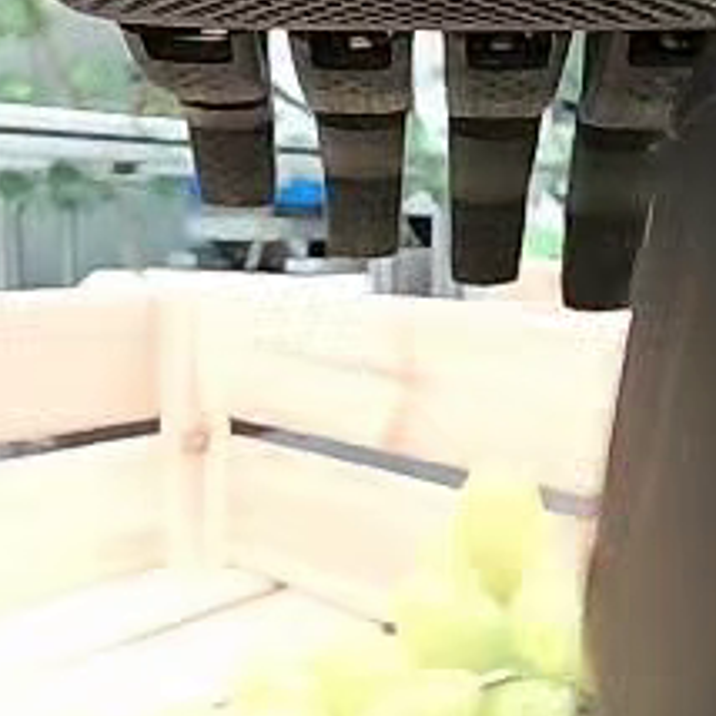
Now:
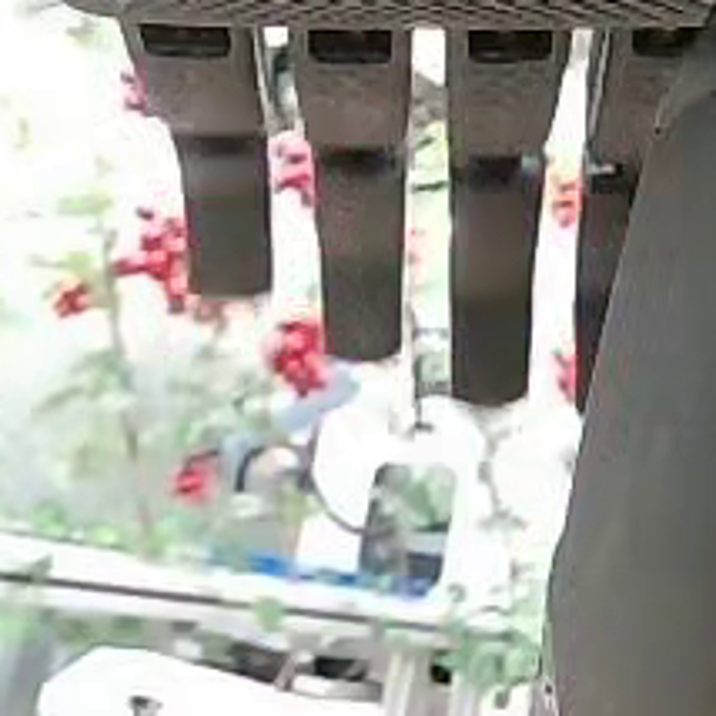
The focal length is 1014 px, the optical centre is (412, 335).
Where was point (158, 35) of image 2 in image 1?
on the gripper
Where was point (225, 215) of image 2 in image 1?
moved
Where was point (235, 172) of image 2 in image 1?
moved
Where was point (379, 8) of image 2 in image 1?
on the gripper
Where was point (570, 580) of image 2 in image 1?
on the gripper
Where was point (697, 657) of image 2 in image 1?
on the gripper
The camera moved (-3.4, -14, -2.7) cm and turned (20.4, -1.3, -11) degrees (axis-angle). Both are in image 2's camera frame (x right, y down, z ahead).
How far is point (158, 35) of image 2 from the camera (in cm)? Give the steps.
In image 1: it moves with the camera, so can't triangulate
Estimated depth ≈ 11.6 cm
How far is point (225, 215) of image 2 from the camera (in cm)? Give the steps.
In image 1: it moved, so can't triangulate
Estimated depth ≈ 15.9 cm
